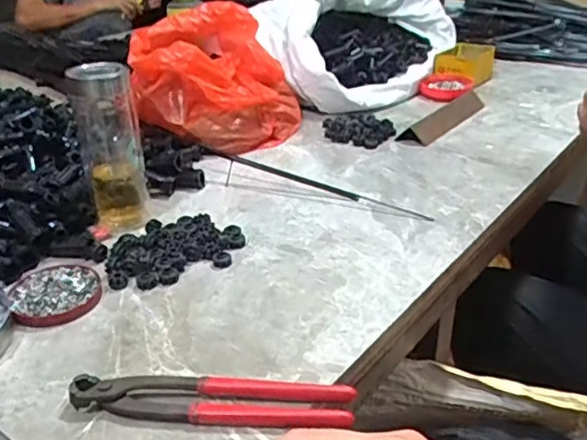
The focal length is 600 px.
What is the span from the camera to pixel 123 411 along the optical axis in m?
0.427

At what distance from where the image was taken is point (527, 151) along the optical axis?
814 millimetres

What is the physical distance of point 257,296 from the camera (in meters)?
0.550

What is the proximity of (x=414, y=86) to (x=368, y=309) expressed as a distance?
59.6 centimetres

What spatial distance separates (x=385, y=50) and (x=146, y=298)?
658 millimetres

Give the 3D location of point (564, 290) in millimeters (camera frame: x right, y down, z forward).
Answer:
(363, 94, 805)

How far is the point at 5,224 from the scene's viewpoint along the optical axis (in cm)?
61.6

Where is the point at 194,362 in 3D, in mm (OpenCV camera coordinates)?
(-78, 112, 475)

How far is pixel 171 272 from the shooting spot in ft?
1.887

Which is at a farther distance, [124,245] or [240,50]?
[240,50]

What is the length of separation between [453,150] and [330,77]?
0.237 meters

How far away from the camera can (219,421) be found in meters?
0.417

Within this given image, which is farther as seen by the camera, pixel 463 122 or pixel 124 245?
pixel 463 122

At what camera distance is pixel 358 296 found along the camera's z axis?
1.793 feet

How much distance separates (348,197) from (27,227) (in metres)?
0.349

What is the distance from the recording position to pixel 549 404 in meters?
0.605

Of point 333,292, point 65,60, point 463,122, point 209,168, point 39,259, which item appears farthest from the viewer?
point 65,60

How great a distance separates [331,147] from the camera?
861mm

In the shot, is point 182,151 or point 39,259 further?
point 182,151

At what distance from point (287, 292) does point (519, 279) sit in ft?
1.368

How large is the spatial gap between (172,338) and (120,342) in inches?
1.73

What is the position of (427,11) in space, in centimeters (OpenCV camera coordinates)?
(24.2, -37.6, 108.0)

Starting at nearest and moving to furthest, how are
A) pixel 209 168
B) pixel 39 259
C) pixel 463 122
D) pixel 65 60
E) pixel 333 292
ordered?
pixel 333 292, pixel 39 259, pixel 209 168, pixel 463 122, pixel 65 60
